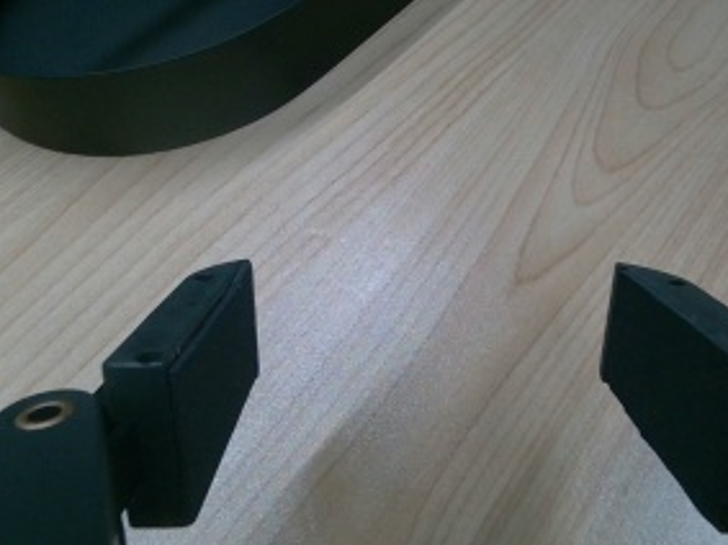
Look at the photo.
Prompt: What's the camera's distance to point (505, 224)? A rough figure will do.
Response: I'd say 15 cm.

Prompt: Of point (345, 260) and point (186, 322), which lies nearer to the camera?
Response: Point (186, 322) is in front.

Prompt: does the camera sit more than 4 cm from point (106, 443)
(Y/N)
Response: Y

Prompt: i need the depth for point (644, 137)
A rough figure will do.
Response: Maybe 16 cm.

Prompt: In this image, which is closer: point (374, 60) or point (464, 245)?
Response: Point (464, 245), I think.

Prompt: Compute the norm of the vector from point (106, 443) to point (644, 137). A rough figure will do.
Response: About 16 cm, straight-line.

